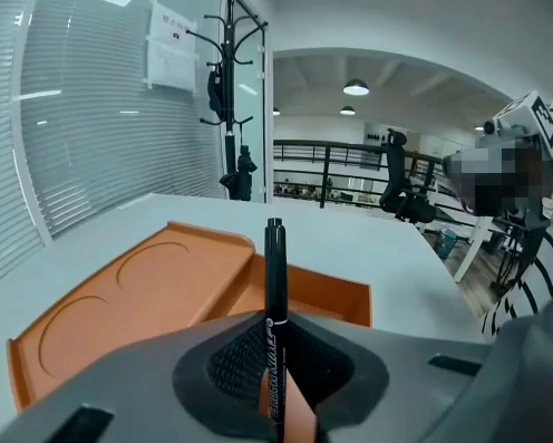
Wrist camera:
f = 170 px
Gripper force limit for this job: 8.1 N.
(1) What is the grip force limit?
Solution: The gripper force limit is 8.1 N.
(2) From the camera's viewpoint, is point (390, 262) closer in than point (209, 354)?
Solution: No.
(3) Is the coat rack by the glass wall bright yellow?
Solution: No, it's black.
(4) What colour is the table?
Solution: The table is white.
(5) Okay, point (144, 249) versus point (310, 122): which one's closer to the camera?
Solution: point (144, 249)
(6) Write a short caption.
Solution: A gripper holds a marker above a table in a bright office.
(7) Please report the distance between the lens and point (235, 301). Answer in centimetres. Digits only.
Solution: 18.4
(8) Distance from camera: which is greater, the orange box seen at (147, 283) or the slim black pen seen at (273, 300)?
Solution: orange box
